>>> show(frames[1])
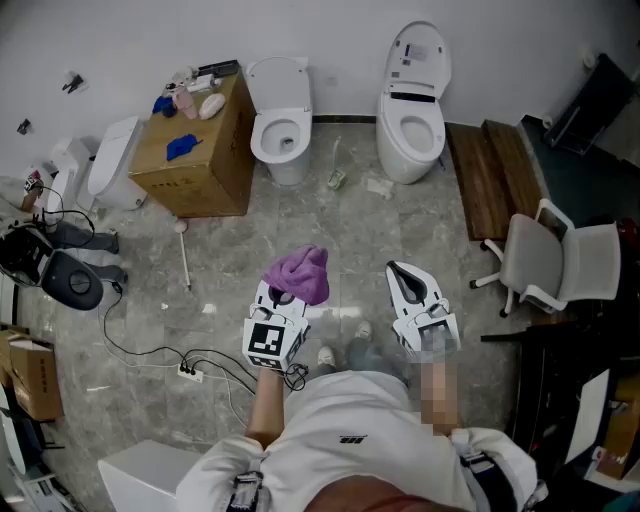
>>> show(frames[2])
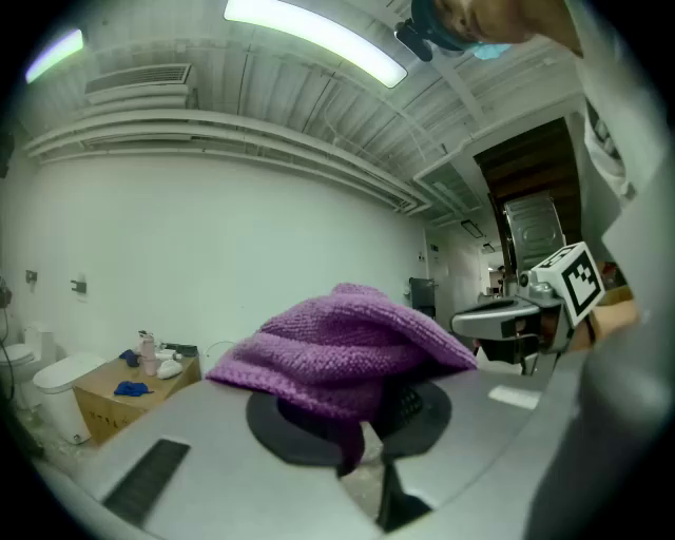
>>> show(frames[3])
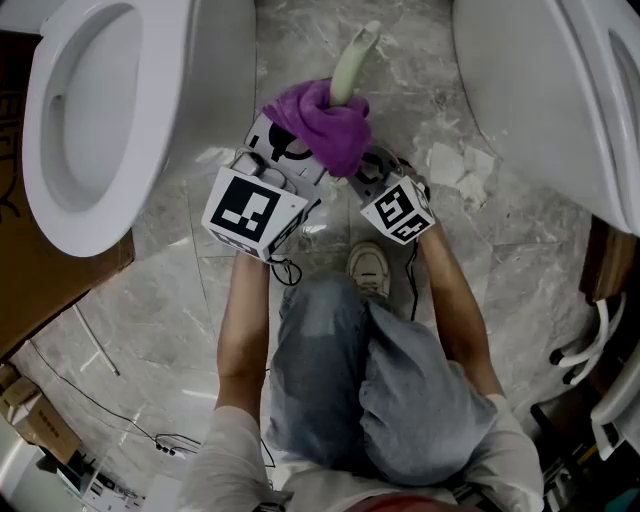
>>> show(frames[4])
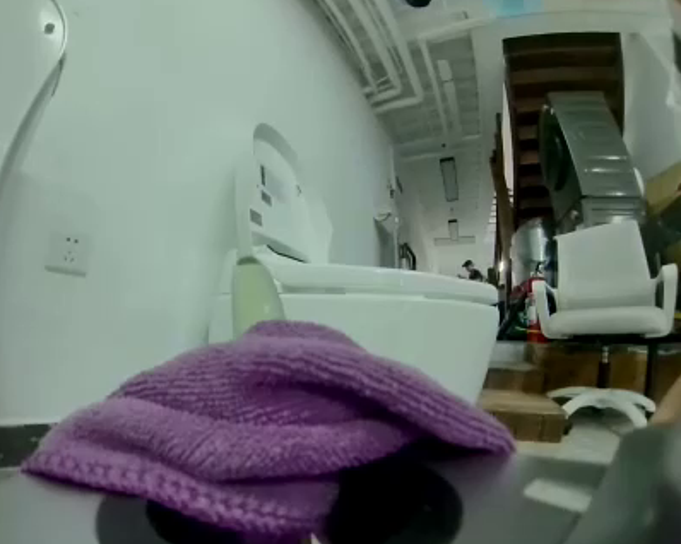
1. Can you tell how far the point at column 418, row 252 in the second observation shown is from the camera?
2.52 metres
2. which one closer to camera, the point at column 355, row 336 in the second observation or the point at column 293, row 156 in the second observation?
the point at column 355, row 336 in the second observation
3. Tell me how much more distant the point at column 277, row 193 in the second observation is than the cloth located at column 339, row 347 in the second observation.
1.47 metres
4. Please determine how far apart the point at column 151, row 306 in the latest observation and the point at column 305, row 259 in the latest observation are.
0.51 metres
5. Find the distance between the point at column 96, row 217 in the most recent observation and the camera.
0.38 metres
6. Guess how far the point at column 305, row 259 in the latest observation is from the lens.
0.87 metres
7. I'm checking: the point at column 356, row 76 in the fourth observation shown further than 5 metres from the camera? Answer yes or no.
no
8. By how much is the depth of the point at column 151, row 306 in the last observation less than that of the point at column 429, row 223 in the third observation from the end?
2.38 metres
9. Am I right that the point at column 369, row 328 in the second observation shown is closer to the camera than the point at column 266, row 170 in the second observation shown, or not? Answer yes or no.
yes
